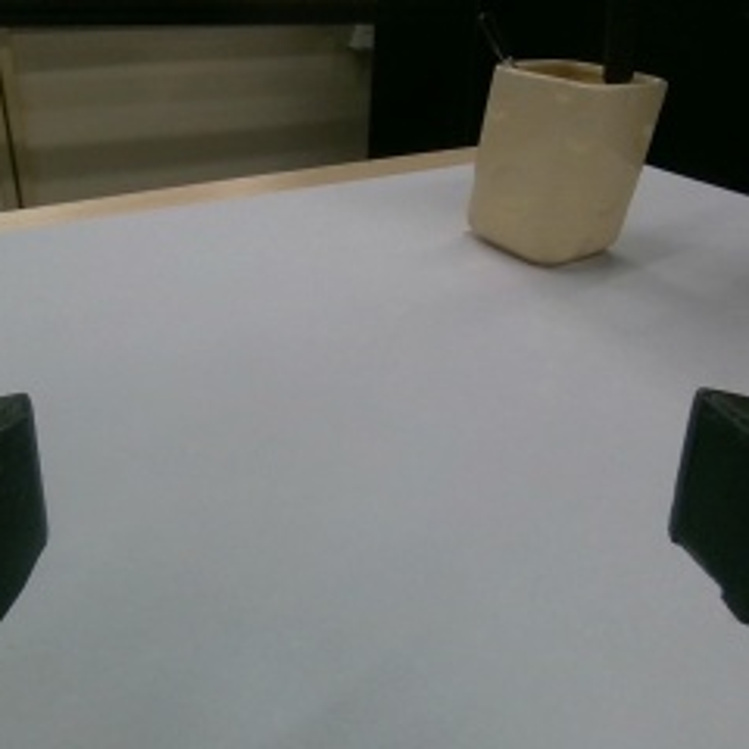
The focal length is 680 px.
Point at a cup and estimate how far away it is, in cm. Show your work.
Pixel: (569, 123)
Endpoints: (478, 144), (637, 179)
Span in pixels = √((637 - 478)² + (179 - 144)²) = 163 px
Real span ≈ 9.8 cm
Distance from the camera = focal length · real span / span in pixels = 680 · 9.8 / 163 = 40.9 cm
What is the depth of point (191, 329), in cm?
34.0
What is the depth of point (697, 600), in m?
0.21
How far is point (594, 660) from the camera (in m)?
0.19
